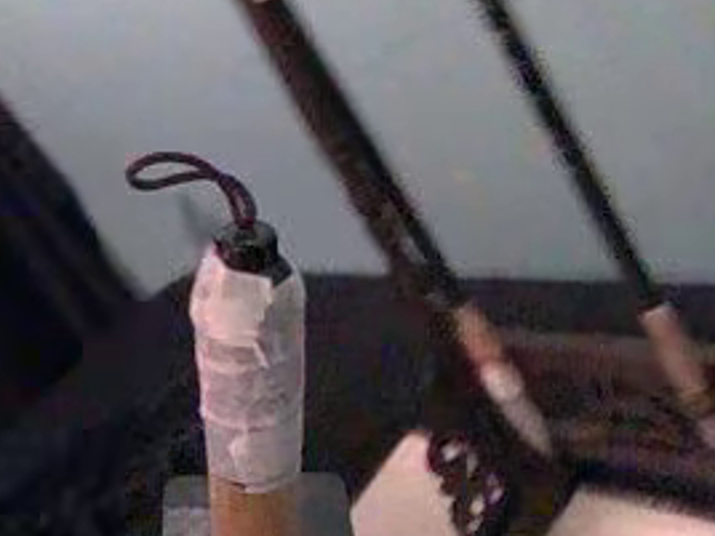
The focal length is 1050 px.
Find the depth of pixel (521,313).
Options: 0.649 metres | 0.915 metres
0.649 metres
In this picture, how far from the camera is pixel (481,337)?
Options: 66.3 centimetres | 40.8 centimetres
40.8 centimetres
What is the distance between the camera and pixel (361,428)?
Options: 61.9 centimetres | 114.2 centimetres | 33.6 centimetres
61.9 centimetres
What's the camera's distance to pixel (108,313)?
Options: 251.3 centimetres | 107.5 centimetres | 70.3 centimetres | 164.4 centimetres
107.5 centimetres
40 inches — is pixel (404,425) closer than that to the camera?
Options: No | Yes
Yes
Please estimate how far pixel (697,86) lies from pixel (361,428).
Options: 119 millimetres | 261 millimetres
261 millimetres
